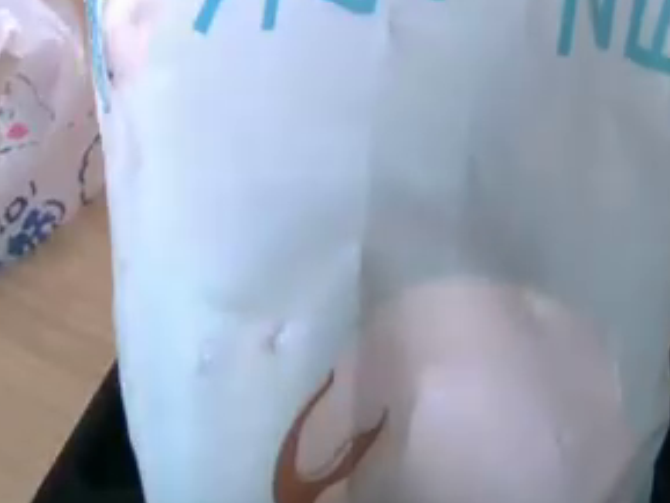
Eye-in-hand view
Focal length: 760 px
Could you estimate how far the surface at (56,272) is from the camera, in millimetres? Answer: About 426 millimetres
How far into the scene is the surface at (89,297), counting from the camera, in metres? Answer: About 0.399 metres
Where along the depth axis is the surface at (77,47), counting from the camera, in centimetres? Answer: About 44.4 centimetres
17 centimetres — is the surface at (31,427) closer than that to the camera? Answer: Nope
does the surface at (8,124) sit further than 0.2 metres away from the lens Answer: Yep
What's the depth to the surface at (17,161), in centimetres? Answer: About 39.6 centimetres
